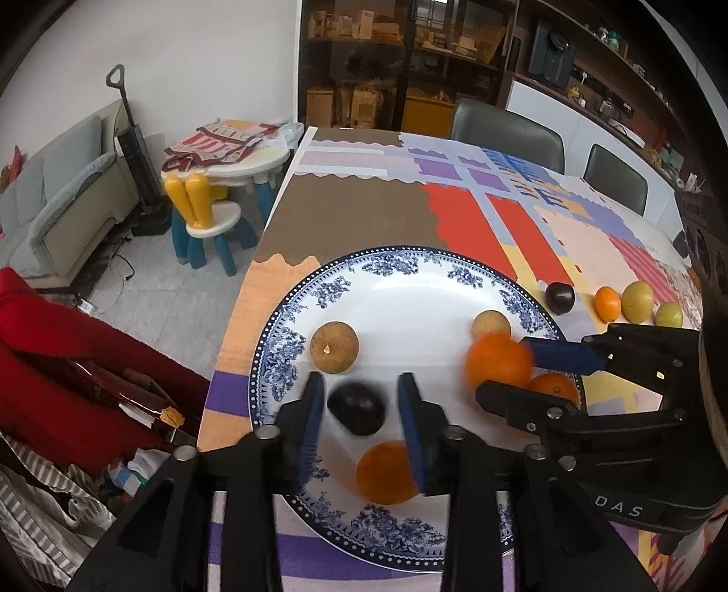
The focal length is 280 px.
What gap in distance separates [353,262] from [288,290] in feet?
0.168

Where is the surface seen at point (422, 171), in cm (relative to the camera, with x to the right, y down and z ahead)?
(8.8, -19.7, 35.9)

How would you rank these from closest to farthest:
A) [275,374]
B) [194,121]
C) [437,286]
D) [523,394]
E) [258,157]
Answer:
[523,394], [275,374], [437,286], [258,157], [194,121]

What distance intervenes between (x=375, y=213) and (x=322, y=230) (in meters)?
0.062

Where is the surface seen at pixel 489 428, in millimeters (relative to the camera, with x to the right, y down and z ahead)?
(75, 70, 141)

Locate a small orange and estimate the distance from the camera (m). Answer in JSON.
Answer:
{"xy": [387, 472], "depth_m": 0.103}

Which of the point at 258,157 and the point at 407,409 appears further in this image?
the point at 258,157

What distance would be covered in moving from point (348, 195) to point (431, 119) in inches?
39.13

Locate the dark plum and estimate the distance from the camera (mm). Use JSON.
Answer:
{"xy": [357, 408], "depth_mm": 104}

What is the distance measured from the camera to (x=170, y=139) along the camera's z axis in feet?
3.789

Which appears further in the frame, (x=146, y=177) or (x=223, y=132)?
(x=146, y=177)

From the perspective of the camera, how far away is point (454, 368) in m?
0.166

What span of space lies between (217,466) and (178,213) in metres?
1.302

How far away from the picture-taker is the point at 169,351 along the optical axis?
90.9 cm

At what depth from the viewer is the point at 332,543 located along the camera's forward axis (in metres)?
0.090

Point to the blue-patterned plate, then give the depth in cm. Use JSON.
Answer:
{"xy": [396, 264], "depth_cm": 20.9}

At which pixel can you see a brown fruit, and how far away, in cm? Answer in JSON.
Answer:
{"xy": [333, 347], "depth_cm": 14.4}

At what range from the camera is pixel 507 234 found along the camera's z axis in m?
0.281

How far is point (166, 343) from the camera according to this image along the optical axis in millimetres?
928

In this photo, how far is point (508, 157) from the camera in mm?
504

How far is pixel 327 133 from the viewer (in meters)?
0.452
